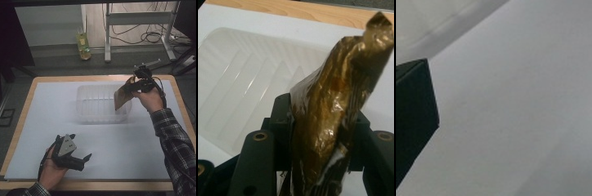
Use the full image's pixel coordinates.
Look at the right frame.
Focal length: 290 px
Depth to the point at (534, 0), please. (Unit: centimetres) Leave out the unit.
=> 22.3
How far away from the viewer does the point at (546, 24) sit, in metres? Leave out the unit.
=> 0.206
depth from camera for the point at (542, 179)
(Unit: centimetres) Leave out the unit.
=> 14.4
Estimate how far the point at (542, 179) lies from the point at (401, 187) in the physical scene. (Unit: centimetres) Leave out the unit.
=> 7.3
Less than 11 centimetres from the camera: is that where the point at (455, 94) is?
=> No.
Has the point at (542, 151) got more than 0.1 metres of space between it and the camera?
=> Yes.
